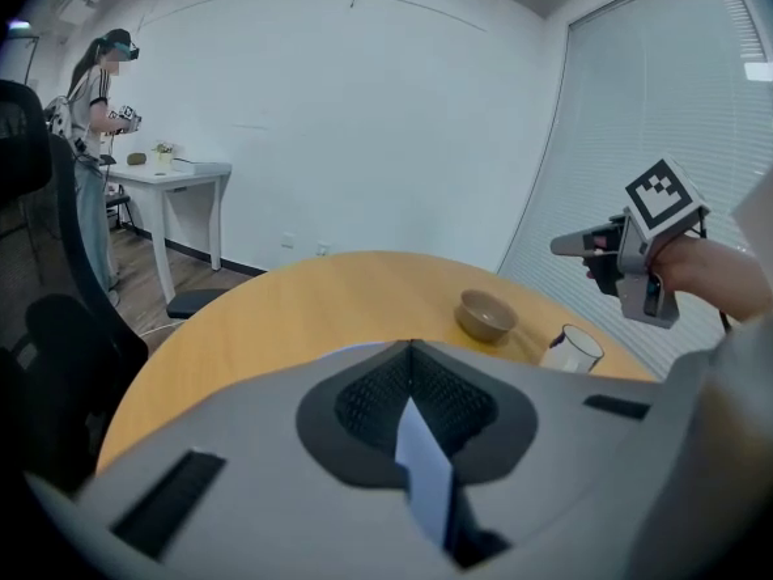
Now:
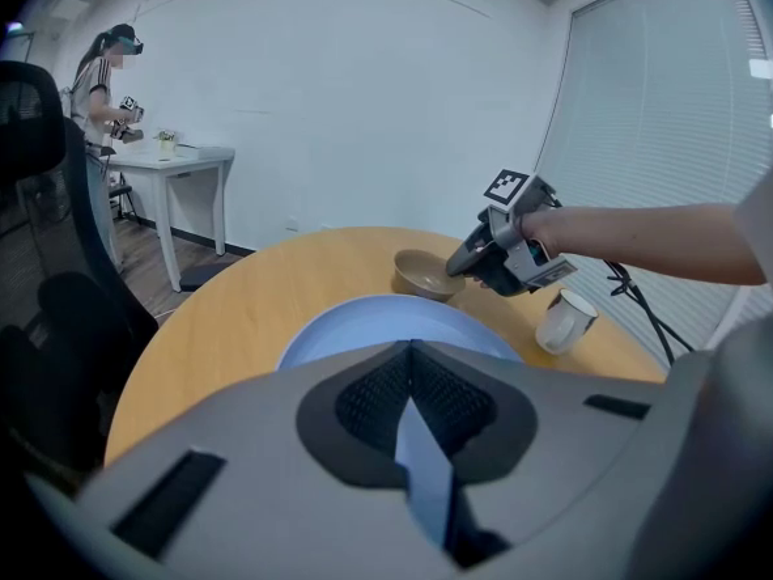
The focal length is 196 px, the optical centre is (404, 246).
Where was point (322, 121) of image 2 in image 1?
[319, 137]
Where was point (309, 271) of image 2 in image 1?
[294, 308]
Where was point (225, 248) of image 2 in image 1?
[221, 263]
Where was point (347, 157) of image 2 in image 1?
[344, 174]
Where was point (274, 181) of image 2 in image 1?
[270, 197]
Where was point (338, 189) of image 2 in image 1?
[335, 206]
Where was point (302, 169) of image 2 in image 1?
[299, 186]
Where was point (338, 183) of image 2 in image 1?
[335, 201]
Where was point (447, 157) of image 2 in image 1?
[446, 174]
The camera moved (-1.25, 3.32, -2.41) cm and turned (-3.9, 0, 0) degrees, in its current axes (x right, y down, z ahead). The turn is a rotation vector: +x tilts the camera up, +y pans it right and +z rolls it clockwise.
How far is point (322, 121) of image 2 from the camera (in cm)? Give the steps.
In image 1: (319, 137)
Lens distortion: too large to triangulate
Depth ≈ 98.7 cm
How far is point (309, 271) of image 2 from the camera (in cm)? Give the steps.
In image 1: (294, 308)
Lens distortion: too large to triangulate
Depth ≈ 28.8 cm
